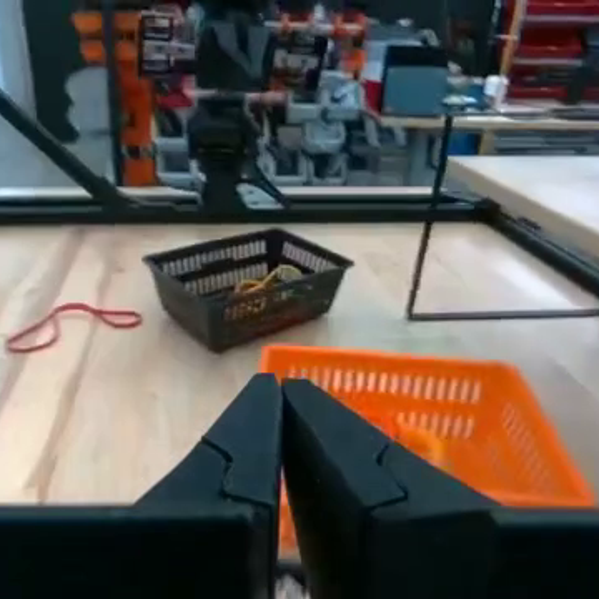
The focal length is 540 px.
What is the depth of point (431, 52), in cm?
211.2
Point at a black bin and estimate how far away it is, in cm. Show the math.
Pixel: (200, 272)
Opposite edges: (164, 307), (351, 264)
Span in pixels = √((351 − 164)² + (307 − 264)²) = 192 px
Real span ≈ 16.7 cm
Depth = focal length × real span / span in pixels = 540 × 16.7 / 192 = 47.0 cm
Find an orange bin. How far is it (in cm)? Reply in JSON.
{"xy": [456, 406], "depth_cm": 33.3}
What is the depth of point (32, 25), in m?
3.299
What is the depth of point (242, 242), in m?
0.532
